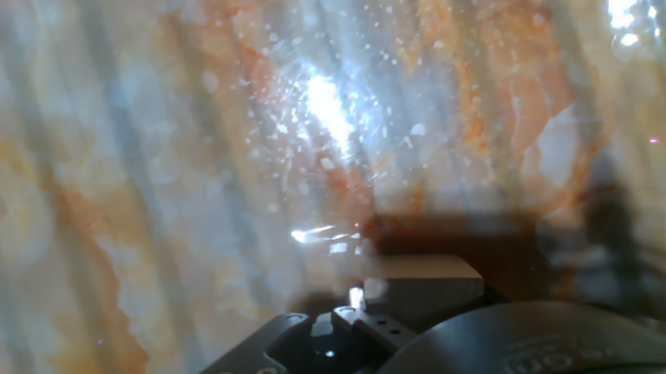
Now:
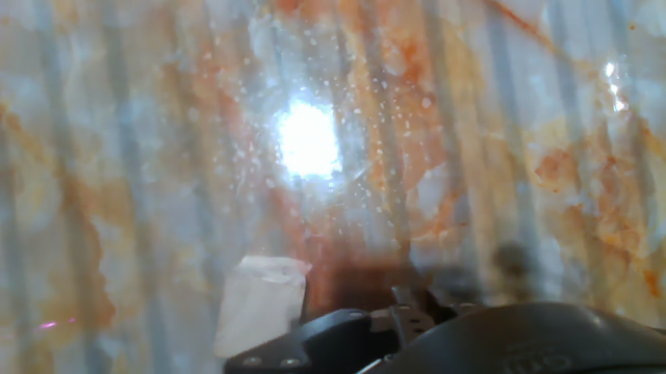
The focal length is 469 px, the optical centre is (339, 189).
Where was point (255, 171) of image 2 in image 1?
[304, 150]
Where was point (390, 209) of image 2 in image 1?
[502, 180]
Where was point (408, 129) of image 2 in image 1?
[516, 61]
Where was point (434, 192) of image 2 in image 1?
[562, 148]
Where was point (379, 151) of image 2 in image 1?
[476, 99]
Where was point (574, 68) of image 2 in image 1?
out of view
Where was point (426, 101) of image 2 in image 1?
[537, 17]
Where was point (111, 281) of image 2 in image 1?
[135, 318]
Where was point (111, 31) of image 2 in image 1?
out of view
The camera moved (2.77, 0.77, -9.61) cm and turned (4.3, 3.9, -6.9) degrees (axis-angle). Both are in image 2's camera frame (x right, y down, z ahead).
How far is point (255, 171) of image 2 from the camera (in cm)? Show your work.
Same point in image 1: (304, 150)
Lens distortion: small
Corrected for the turn = (304, 150) rotated by (-4.3, -3.9, 6.9) degrees = (275, 179)
Parallax in x = 275 − 255 = 20 px
Pixels from centre = 275 − 339 = -64 px
Depth = (focal length × move right − pixels from centre × move ahead) / parallax = (469 × 2.77 − (-64) × (-9.61)) / 20 = (1299.13 − 615.04) / 20 = 684.09 / 20 = 34.2 cm
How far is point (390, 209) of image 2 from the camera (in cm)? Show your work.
Same point in image 1: (502, 180)
Lens distortion: small
Corrected for the turn = (502, 180) rotated by (-4.3, -3.9, 6.9) degrees = (465, 232)
Parallax in x = 465 − 390 = 75 px
Pixels from centre = 465 − 339 = 126 px
Depth = (focal length × move right − pixels from centre × move ahead) / parallax = (469 × 2.77 − 126 × (-9.61)) / 75 = (1299.13 − (-1210.86)) / 75 = 2509.99 / 75 = 33.5 cm
